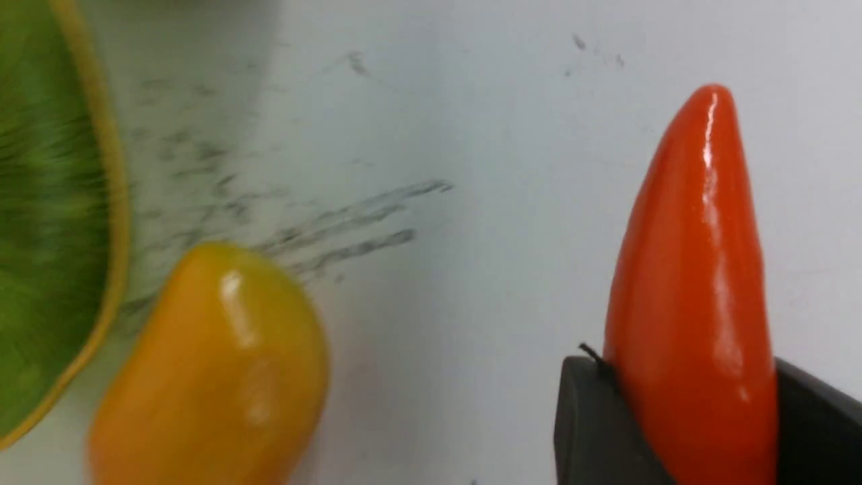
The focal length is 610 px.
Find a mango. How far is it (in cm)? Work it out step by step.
Position in the image: (215, 370)
Endpoints: (135, 347), (308, 441)
Size in pixels = √((308 − 135)² + (441 − 347)²) = 197 px
Physical size ≈ 5.9 cm
Depth = focal length × physical size ÷ size in pixels = 610 × 5.9 ÷ 197 = 18.3 cm
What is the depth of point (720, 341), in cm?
8.9
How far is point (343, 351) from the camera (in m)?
0.22
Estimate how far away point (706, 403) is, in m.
0.09
